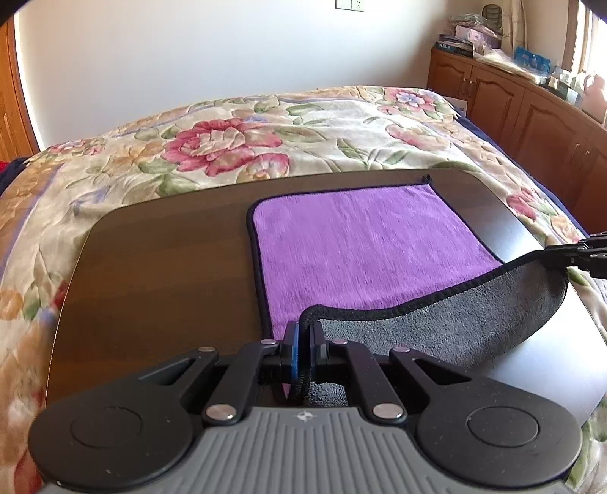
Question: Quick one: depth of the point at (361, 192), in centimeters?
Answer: About 38.0 centimeters

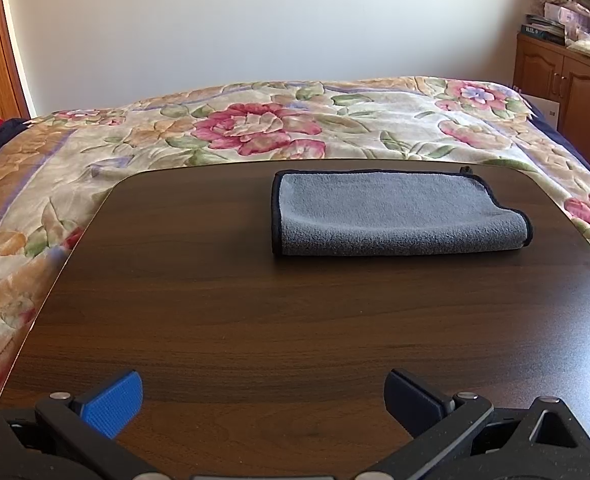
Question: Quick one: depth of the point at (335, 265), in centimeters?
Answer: About 36.4 centimeters

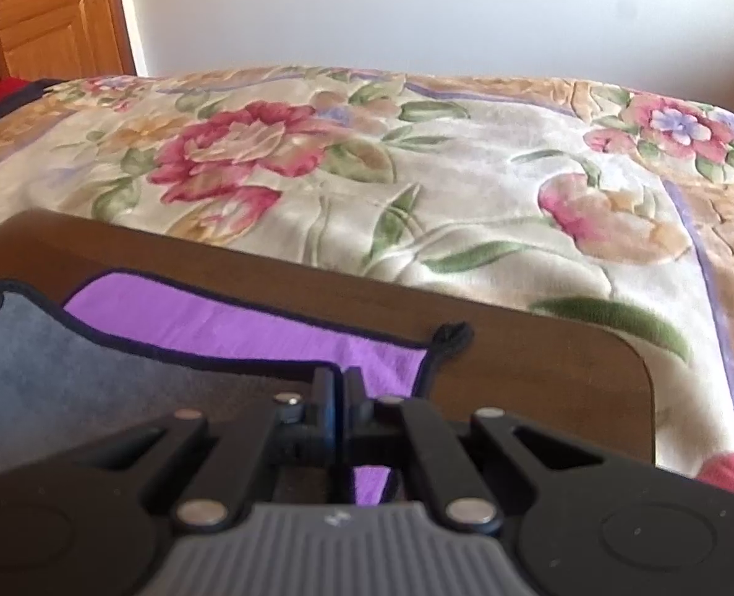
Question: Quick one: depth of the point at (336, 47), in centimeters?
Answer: About 139.5 centimeters

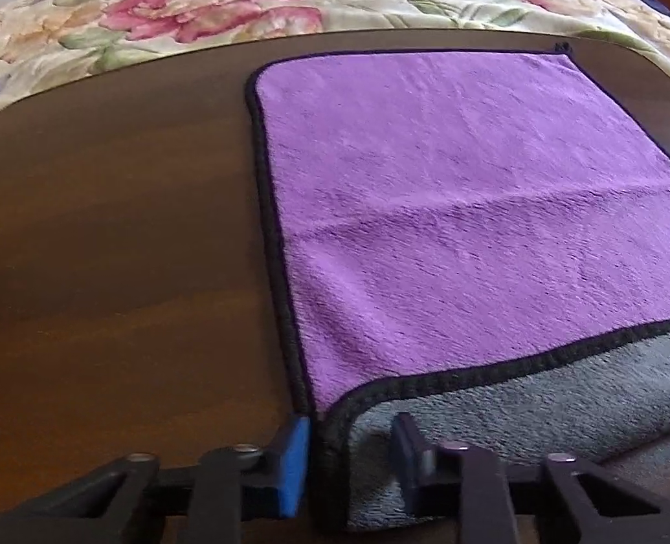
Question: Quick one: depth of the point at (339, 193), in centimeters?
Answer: About 24.4 centimeters

